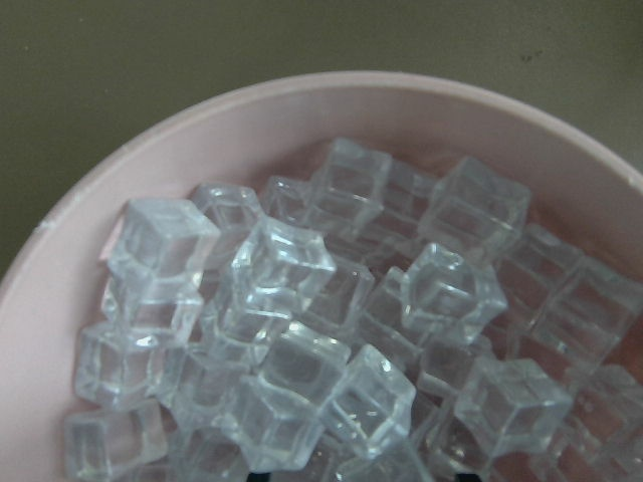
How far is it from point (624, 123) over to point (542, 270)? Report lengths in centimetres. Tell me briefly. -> approx 11.5 centimeters
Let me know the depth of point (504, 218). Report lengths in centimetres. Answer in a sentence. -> It's about 13.4 centimeters away.
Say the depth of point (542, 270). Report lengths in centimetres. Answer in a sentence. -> The camera is 13.6 centimeters from point (542, 270).
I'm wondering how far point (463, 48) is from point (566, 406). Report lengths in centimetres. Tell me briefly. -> Close to 15.4 centimeters.
